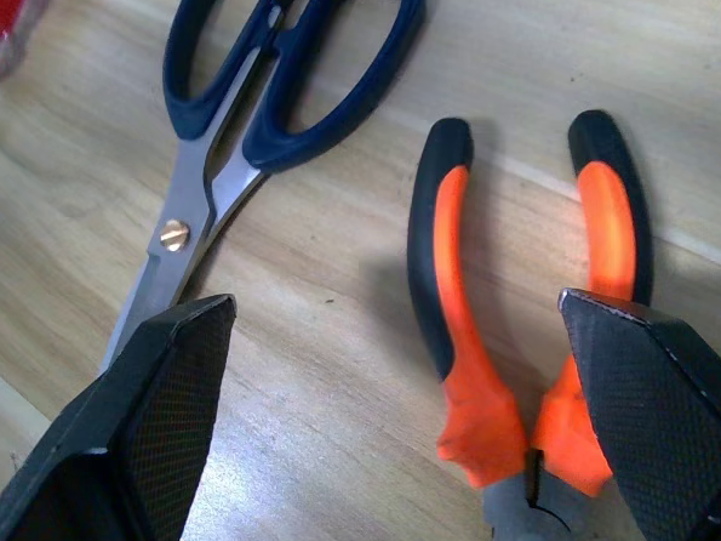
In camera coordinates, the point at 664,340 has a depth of 0.07 m.
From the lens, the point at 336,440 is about 0.13 m away.
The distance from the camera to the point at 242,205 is 0.16 m.
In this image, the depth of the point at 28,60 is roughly 0.20 m.
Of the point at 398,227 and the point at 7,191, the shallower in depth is the point at 398,227.
